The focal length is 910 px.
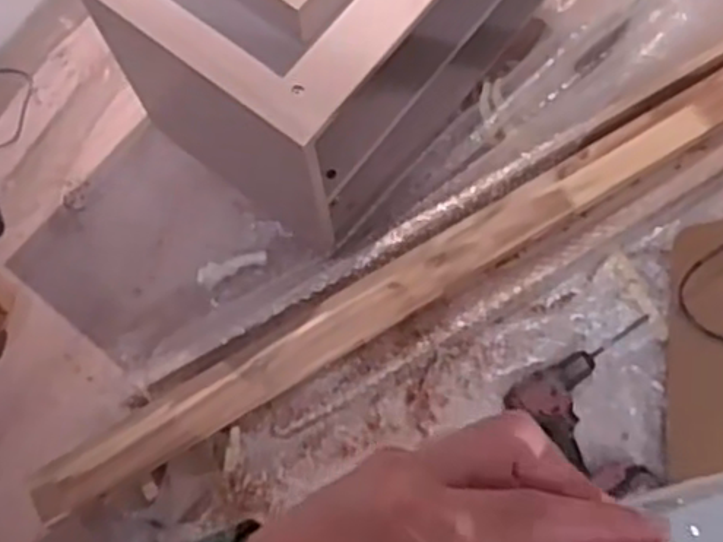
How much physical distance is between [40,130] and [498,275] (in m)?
0.804

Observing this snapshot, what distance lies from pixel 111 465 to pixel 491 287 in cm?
59.4

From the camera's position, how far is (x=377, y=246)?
134.5 centimetres

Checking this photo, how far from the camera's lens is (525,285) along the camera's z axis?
54.55 inches

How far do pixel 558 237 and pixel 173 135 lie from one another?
61.6 centimetres

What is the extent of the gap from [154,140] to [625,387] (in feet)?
2.683

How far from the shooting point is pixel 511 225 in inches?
52.42

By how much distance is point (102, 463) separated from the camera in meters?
1.222

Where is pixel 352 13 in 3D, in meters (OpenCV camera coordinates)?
(-0.010, -0.298, 1.021)

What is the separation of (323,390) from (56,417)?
15.98 inches

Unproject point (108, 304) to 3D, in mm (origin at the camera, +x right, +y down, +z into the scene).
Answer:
(-392, 48, 1415)

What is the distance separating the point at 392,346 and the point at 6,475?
0.594 m

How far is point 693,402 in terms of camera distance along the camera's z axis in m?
1.273

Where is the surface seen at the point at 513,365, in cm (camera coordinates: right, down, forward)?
(22.5, 13.6, 137.2)

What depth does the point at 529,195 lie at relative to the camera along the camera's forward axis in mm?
1341

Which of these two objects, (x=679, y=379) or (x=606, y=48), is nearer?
(x=679, y=379)

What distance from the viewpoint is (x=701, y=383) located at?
49.79 inches

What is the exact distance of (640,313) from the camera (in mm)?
1371

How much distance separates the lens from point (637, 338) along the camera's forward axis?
4.452ft
